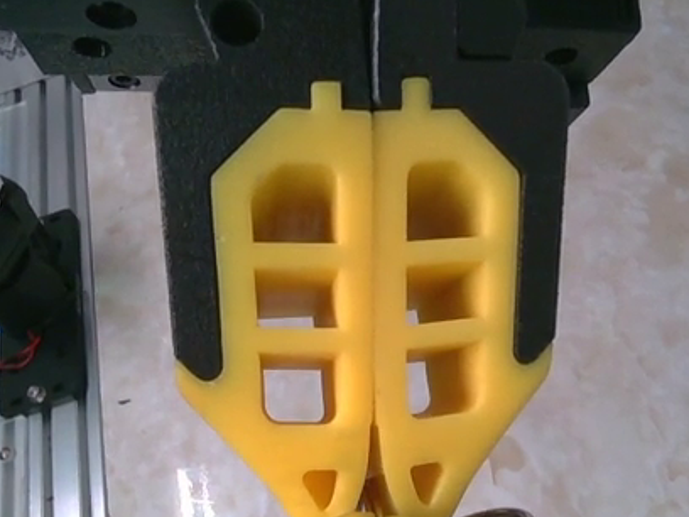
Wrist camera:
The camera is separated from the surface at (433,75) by 3.4 inches.
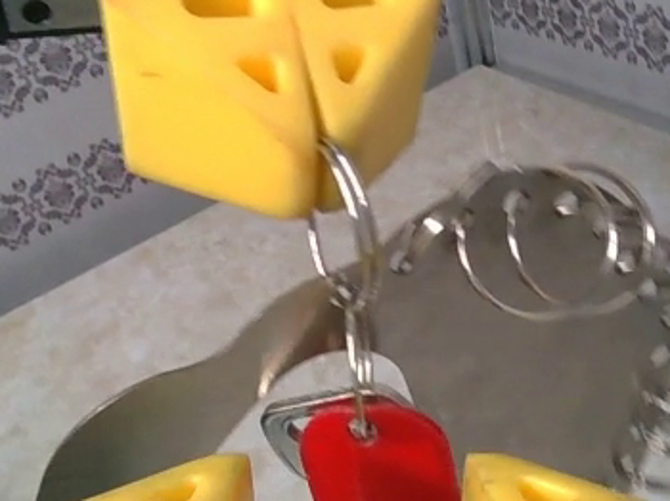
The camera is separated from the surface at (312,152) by 3.9 inches.
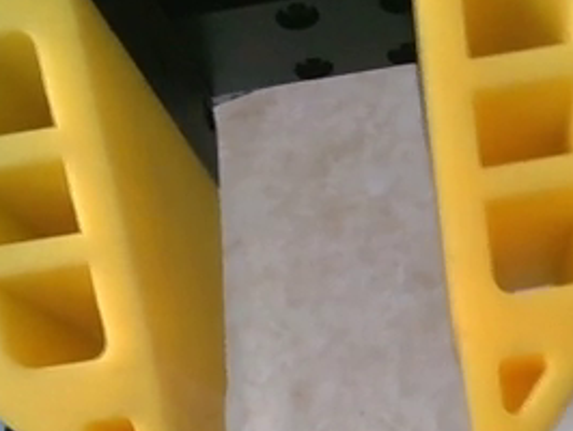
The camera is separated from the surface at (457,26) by 3.3 inches.
